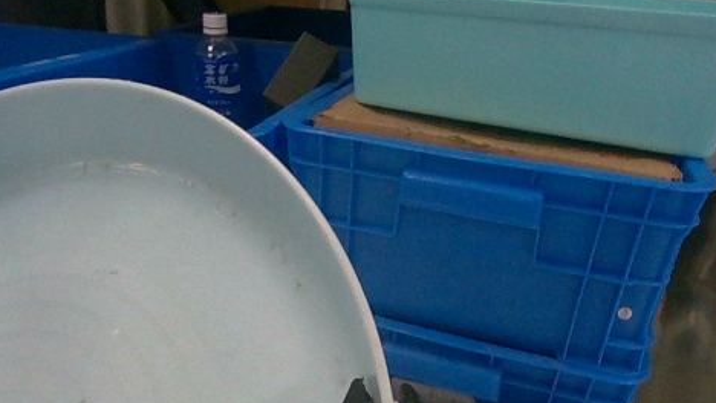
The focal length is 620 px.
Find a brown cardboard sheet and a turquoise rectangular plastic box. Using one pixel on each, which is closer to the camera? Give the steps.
Brown cardboard sheet: pixel (497, 135), depth ~ 52.6 cm
Turquoise rectangular plastic box: pixel (559, 52), depth ~ 46.9 cm
Comparison: 46.9 < 52.6
Closer to the camera: turquoise rectangular plastic box
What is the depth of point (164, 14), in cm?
145.4
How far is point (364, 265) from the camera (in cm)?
52.3
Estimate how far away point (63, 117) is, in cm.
13.1
